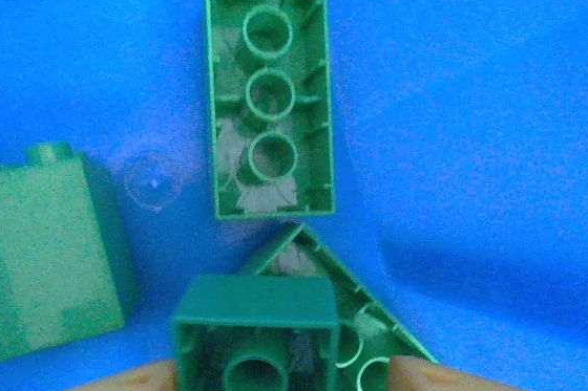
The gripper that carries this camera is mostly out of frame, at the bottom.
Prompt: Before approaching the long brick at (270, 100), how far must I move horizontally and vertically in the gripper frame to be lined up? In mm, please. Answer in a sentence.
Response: The gripper should go 5 millimeters left and 54 millimeters up.

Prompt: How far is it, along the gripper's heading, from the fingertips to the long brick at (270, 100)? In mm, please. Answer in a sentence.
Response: That'd be 52 millimeters.

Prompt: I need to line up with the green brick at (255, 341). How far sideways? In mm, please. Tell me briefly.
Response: 6 millimeters left or so.

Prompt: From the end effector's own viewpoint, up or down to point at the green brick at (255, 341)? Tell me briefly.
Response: In the picture, up.

